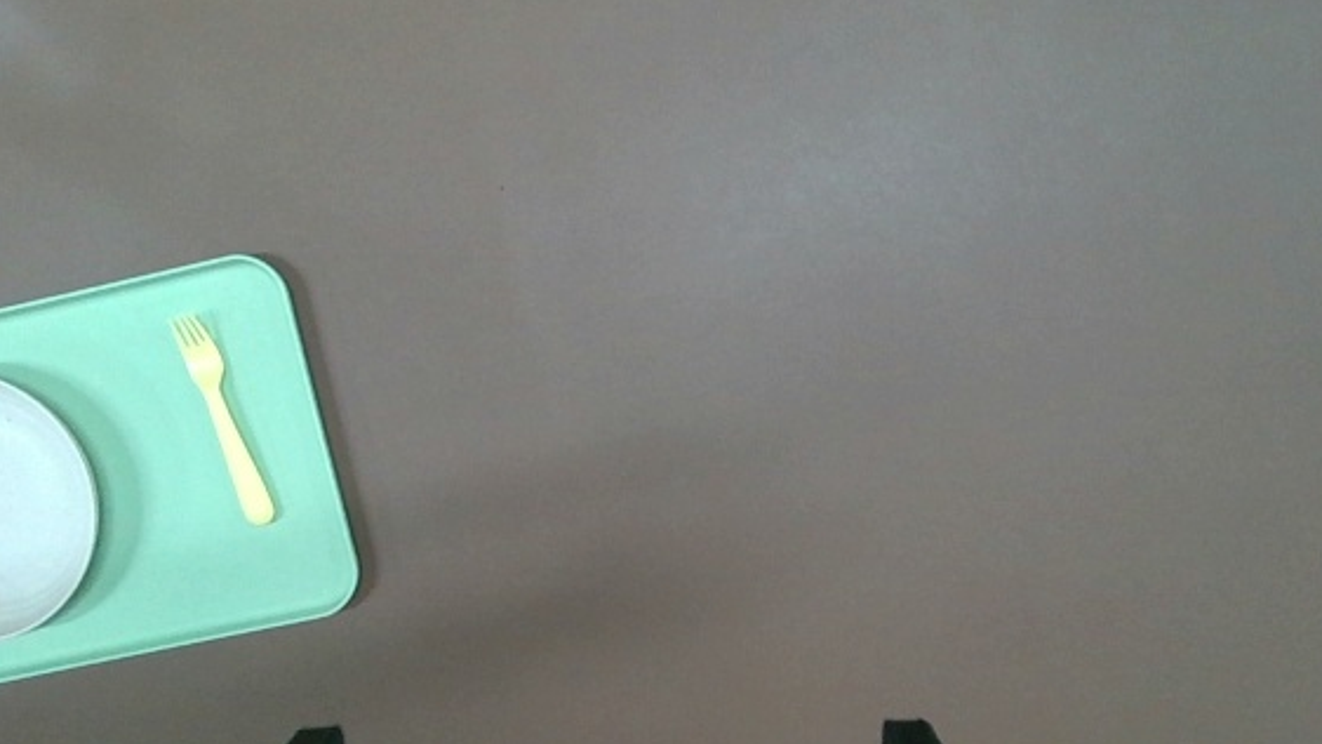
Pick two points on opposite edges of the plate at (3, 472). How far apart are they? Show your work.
True size ≈ 18.6 cm
Opposite edges: (8, 384), (8, 636)
Size in the image = 636 - 384 = 252 px
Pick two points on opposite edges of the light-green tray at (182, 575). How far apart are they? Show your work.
True size ≈ 26.5 cm
Opposite edges: (70, 296), (143, 651)
Size in the image = √((143 - 70)² + (651 - 296)²) = 362 px
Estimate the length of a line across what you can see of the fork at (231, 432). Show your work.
True size ≈ 15.8 cm
Opposite edges: (186, 317), (267, 522)
Size in the image = √((267 - 186)² + (522 - 317)²) = 220 px
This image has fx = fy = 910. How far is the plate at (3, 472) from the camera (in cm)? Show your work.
Distance = focal length · true size / size in the image = 910 · 18.6 / 252 = 67.2 cm
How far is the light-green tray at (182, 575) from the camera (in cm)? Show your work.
Distance = focal length · true size / size in the image = 910 · 26.5 / 362 = 66.6 cm
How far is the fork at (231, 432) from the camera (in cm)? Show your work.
Distance = focal length · true size / size in the image = 910 · 15.8 / 220 = 65.4 cm
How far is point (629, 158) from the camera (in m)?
0.621
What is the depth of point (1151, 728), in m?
0.649
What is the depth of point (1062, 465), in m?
0.632
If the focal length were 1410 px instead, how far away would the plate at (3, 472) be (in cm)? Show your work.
Distance = focal length · true size / size in the image = 1410 · 18.6 / 252 = 104.1 cm
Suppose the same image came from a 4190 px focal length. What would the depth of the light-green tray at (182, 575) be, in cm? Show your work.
Distance = focal length · true size / size in the image = 4190 · 26.5 / 362 = 306.7 cm
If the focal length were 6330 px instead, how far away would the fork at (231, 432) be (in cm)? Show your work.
Distance = focal length · true size / size in the image = 6330 · 15.8 / 220 = 454.6 cm
